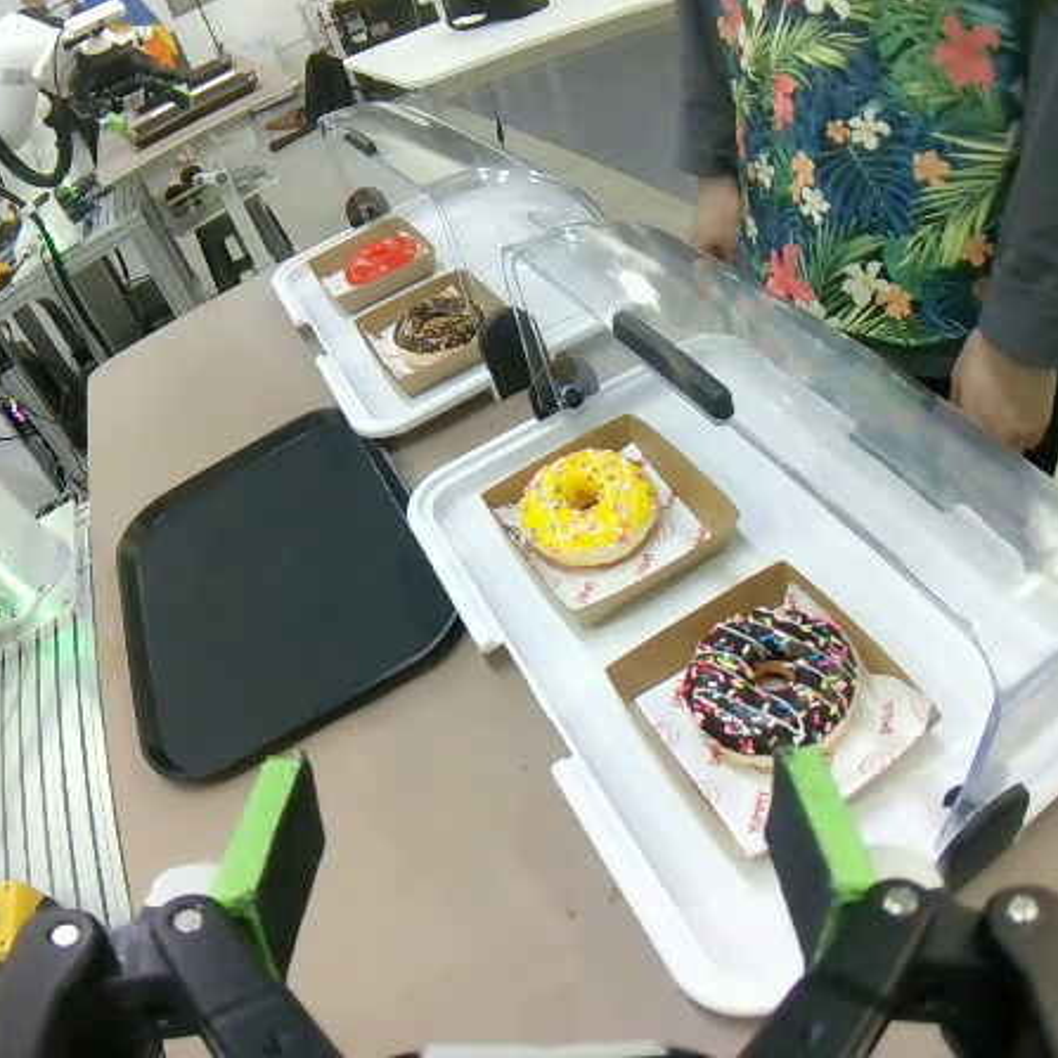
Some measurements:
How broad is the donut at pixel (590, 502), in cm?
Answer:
Approx. 9.2 centimeters
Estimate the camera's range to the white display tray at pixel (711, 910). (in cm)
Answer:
Approx. 38.4 centimeters
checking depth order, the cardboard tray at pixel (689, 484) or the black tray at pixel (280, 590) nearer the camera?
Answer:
The cardboard tray
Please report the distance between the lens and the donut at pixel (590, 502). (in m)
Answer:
Approx. 0.585 meters
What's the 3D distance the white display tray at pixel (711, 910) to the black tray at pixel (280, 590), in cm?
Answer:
Approx. 41.1 centimeters
